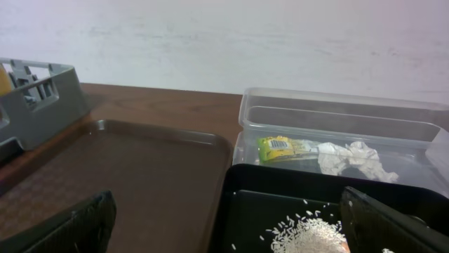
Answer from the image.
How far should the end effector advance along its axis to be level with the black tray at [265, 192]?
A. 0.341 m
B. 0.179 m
B
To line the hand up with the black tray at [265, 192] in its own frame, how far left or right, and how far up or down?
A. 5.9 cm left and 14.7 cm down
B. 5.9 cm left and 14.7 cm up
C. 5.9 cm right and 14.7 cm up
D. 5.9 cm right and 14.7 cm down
D
